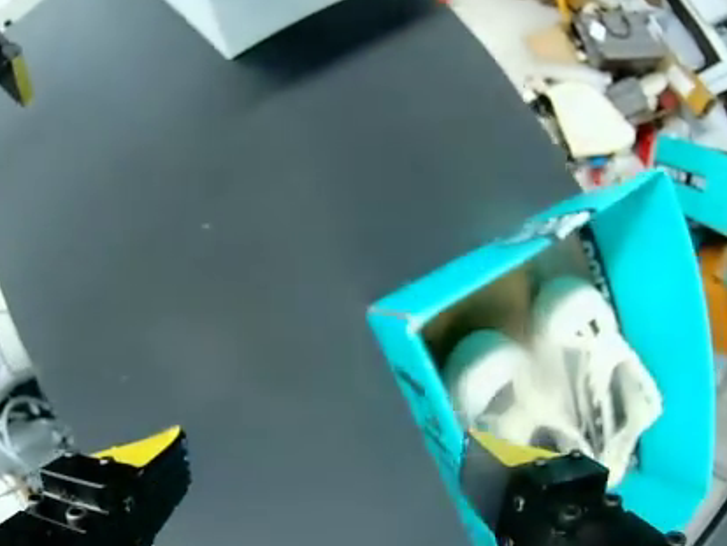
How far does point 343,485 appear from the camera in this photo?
1.113 ft

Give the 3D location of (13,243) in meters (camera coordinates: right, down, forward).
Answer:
(-0.424, -0.050, 0.304)

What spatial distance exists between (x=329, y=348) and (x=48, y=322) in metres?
0.325

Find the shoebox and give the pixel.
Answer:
(413, 385)

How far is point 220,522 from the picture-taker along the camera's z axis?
318 mm

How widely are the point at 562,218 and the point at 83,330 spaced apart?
46.3 centimetres

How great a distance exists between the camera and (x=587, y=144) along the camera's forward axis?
3.563 feet

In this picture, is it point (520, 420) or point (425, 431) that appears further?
point (425, 431)

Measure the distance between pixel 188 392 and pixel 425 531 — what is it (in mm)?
306

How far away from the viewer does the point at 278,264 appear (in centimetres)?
34.7

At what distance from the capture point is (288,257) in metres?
0.349

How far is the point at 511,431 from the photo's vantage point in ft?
0.941

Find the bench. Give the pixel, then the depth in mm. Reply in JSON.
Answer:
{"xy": [222, 209], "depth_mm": 344}

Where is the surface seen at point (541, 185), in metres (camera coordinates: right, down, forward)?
(0.209, -0.105, 0.393)

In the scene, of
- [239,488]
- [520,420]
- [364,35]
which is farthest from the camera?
[364,35]

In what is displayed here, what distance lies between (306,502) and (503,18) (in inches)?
71.24

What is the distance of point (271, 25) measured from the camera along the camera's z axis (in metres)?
0.347

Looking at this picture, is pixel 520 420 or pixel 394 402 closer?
pixel 520 420

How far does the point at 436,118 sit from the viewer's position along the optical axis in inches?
15.00
